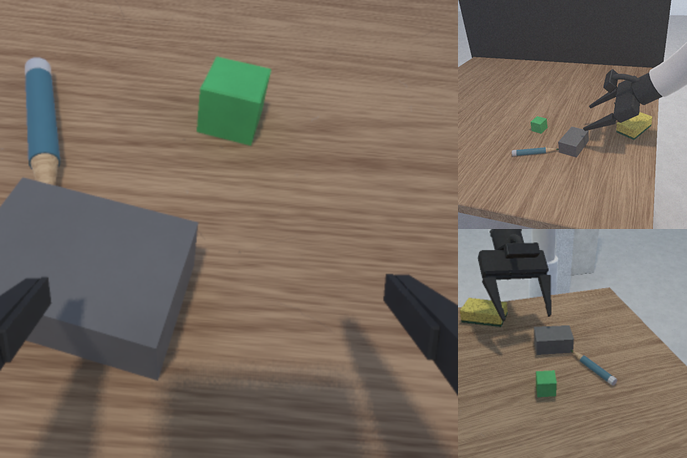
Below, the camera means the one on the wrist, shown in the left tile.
> How far ahead of the fingertips is the block at pixel (87,270), measured along the gripper's pointing direction? Roughly is fine. Answer in a sentence.
In the gripper's forward direction, the gap from the tips to the block at pixel (87,270) measures 3 centimetres.
> Along the approach direction, how far is the marker at pixel (41,120) past the fingertips? Roughly is fine. Answer in a sentence.
The approach depth from the fingertips to the marker at pixel (41,120) is about 12 centimetres.
> How far ahead of the fingertips is the cube at pixel (231,100), measured along the gripper's pointing direction? Roughly is fine. Answer in a sentence.
In the pointing direction, the distance still to close between the jaws and the cube at pixel (231,100) is 12 centimetres.
